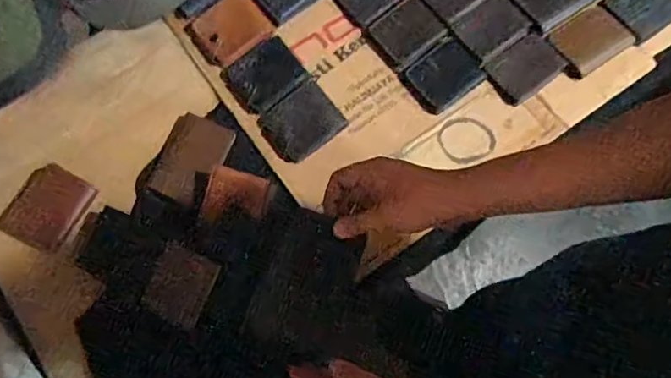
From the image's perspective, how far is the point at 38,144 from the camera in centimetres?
87.8

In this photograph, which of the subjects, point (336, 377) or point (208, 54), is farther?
point (208, 54)

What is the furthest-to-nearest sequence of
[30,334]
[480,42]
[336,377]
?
[480,42]
[30,334]
[336,377]

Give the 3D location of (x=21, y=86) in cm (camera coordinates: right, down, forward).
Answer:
(-38.7, -12.6, 66.4)

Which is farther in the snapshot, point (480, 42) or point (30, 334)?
point (480, 42)

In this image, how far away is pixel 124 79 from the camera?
3.027 ft

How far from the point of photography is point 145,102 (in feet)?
2.994

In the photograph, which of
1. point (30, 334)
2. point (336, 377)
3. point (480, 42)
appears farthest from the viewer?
point (480, 42)

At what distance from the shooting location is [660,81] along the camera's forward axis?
891 millimetres

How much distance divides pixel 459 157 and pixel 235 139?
35.5 centimetres

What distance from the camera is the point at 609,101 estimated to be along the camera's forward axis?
890mm

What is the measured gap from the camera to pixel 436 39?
89.2cm

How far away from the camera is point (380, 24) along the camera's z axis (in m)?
0.903

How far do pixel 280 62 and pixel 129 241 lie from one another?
1.213 feet

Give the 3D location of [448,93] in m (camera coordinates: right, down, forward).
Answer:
(0.183, -0.155, 0.876)

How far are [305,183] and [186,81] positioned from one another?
0.265 meters

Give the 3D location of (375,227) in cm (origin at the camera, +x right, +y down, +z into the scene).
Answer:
(3.9, 3.8, 53.5)

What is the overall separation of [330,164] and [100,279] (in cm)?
39.2

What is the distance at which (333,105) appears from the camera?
0.877 m

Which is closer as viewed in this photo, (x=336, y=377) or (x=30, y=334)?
(x=336, y=377)

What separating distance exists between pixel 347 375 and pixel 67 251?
1.767 feet

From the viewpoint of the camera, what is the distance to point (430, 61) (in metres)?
0.885

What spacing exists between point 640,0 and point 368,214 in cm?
69.5
